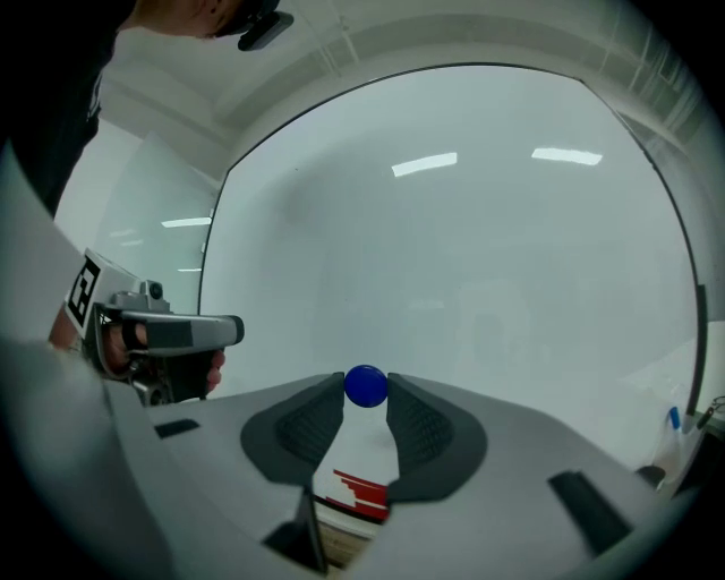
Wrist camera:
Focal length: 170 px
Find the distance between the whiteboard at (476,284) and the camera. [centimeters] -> 15.4 centimeters
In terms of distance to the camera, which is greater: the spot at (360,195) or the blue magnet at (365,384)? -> the spot at (360,195)
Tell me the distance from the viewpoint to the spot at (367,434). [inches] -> 6.7 inches
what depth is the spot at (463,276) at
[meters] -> 0.160 meters
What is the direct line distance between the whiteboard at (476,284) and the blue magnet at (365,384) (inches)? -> 5.5 inches
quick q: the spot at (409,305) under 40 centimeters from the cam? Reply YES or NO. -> YES
